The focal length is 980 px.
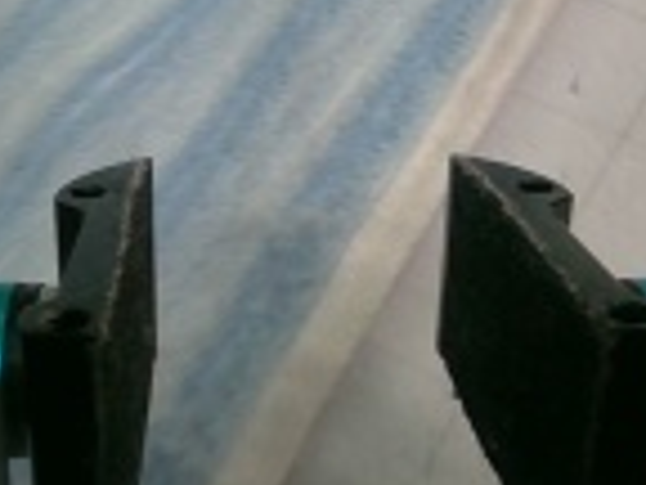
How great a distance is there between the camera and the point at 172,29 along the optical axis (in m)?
0.161

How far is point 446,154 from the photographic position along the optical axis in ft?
0.482

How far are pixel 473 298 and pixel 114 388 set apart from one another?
3.8 cm

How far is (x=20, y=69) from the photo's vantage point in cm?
15.7

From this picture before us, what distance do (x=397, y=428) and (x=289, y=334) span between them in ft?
0.062

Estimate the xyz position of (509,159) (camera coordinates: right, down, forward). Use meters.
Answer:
(0.027, -0.012, 0.146)

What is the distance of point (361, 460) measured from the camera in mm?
123

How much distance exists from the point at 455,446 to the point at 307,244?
1.35 inches

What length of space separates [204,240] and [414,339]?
0.107 ft

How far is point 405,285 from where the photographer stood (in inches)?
5.33

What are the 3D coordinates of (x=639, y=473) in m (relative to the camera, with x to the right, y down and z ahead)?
(0.023, 0.017, 0.075)

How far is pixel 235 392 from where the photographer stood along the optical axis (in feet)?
0.418

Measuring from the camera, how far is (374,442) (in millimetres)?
124

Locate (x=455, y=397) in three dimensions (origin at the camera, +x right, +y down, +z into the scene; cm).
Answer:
(1.6, 1.9, 12.7)

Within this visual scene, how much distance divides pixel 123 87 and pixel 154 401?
5.5cm

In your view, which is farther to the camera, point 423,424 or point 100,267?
point 423,424

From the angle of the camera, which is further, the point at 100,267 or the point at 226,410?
the point at 226,410

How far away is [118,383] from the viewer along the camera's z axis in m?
0.077

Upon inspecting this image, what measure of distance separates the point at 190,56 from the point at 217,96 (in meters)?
0.010

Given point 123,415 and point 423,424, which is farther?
point 423,424

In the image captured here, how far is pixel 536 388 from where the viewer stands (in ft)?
0.271
